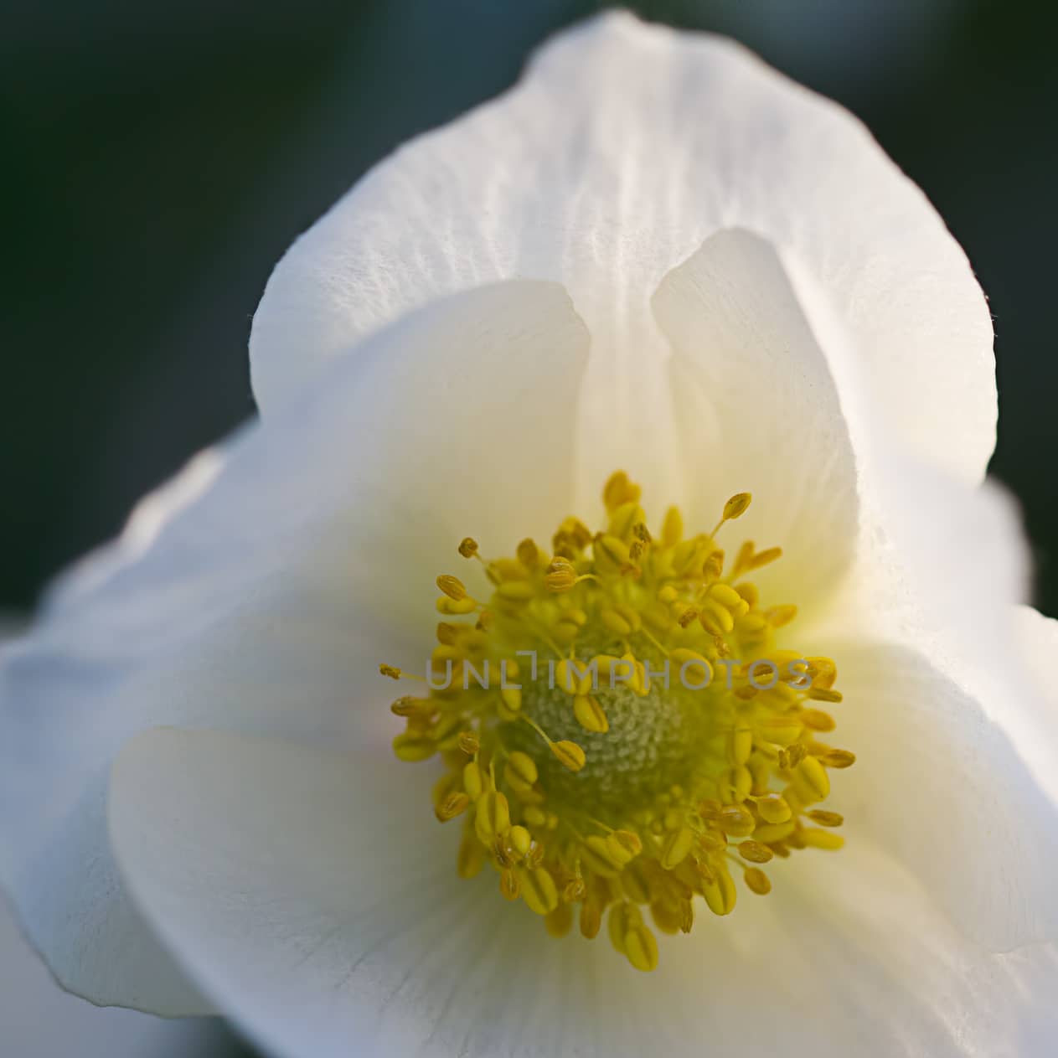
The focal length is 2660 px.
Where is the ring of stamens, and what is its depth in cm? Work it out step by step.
Pixel: (622, 725)
Endpoints: (474, 540), (735, 902)
Size in the image = √((735 - 474)² + (902 - 540)²) = 446 px
Actual size ≈ 1.8 cm
Depth = focal length × actual size / size in the image = 2660 × 1.8 / 446 = 10.7 cm
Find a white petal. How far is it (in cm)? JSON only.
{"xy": [475, 983], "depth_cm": 10.1}
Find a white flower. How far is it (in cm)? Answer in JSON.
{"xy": [506, 429], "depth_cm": 10.3}
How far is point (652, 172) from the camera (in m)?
0.097
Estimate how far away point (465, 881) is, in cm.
10.5
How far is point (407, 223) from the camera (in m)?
0.095
